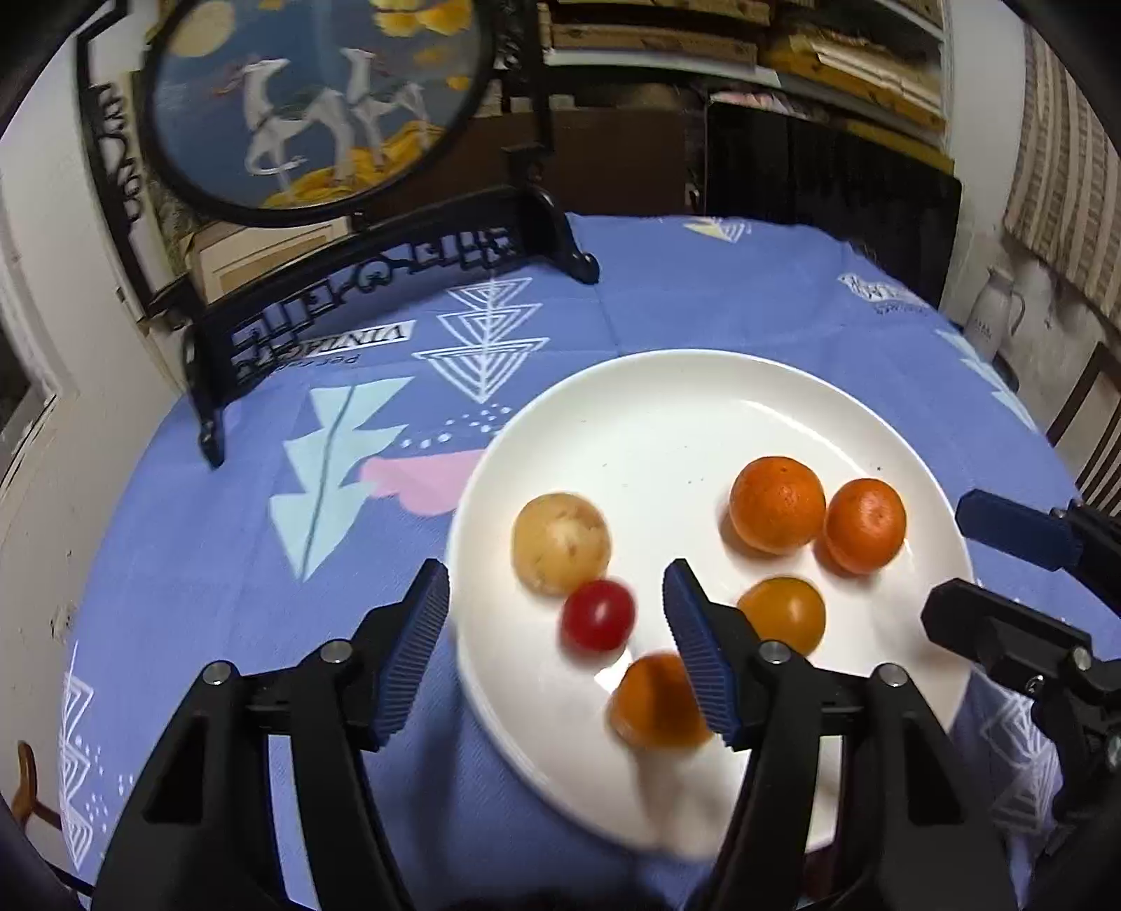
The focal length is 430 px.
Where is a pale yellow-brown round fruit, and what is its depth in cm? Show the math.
Location: (560, 542)
Edges: (561, 492), (561, 598)
Apparent size = 598 − 492 = 106 px
Physical size ≈ 4.3 cm
Depth = focal length × physical size / apparent size = 430 × 4.3 / 106 = 17.4 cm
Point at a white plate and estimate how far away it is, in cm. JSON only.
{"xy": [672, 407], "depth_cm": 24.0}
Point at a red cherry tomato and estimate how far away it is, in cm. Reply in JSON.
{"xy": [597, 615], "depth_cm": 14.7}
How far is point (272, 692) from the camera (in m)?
0.062
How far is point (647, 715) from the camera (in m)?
0.121
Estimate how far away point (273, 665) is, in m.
0.162
